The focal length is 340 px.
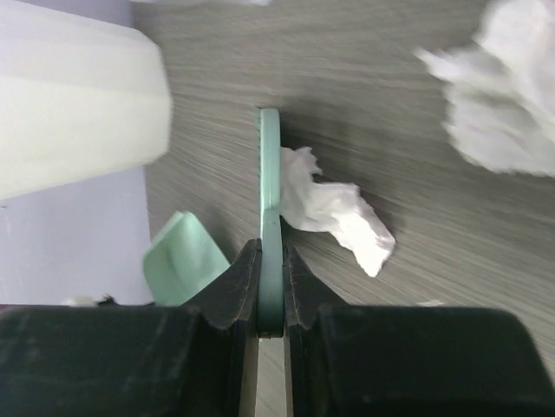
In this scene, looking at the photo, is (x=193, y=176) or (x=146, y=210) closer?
(x=193, y=176)

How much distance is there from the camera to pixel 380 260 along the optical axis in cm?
20.0

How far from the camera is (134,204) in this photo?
56.3cm

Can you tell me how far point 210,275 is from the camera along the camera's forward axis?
365mm

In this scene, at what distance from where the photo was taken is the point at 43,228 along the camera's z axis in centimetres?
49.5

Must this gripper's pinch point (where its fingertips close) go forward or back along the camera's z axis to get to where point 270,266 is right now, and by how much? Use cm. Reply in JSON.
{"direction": "back", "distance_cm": 3.9}

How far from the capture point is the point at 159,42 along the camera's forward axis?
1.207 feet

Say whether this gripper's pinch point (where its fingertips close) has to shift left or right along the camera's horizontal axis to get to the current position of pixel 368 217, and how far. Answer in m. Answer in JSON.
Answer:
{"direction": "right", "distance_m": 0.054}

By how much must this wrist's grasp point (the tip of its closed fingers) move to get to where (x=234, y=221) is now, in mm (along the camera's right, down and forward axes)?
(-39, -6, 176)

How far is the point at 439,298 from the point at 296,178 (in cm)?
11.1

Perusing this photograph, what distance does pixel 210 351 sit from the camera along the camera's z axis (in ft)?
0.155

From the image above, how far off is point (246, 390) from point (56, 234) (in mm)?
548

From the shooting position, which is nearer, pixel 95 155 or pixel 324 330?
pixel 324 330

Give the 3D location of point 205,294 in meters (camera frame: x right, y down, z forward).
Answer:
(-0.019, 0.022, 0.086)

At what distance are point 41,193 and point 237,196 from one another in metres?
0.342

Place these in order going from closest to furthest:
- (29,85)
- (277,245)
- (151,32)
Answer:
(277,245) → (29,85) → (151,32)

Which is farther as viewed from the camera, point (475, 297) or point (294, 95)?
point (294, 95)

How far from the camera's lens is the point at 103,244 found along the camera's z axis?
563mm

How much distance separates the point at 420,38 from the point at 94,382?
0.183 metres

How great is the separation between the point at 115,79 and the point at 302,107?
0.217 m

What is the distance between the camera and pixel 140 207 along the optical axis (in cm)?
53.5

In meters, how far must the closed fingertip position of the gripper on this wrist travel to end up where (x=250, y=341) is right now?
0.073

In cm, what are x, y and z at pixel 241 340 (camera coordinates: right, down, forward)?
(-0.7, 2.4, 6.1)

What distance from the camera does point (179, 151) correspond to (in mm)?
388

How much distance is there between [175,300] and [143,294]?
29.9 centimetres

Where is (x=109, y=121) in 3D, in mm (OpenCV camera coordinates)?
(-171, -88, 341)

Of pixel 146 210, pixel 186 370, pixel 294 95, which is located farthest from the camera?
pixel 146 210
